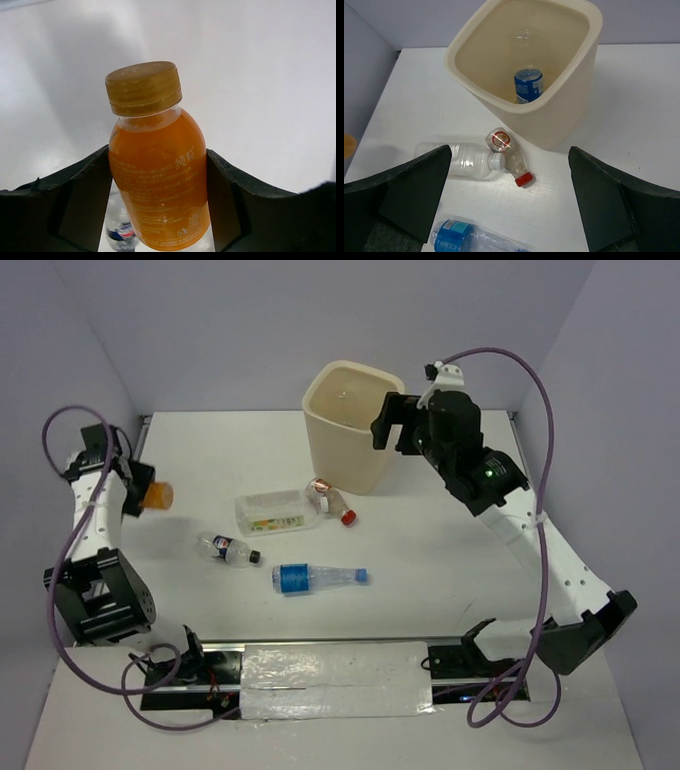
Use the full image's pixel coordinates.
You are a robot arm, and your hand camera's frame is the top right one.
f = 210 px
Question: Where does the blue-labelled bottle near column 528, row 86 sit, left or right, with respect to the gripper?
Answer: Right

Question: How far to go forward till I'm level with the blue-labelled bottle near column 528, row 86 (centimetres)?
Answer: Around 23.2 centimetres

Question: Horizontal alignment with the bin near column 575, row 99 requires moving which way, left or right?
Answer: Right

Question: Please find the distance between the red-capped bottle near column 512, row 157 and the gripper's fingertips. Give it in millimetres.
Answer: Around 339 millimetres

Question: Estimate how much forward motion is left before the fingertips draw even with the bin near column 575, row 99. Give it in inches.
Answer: Around 6.5 inches

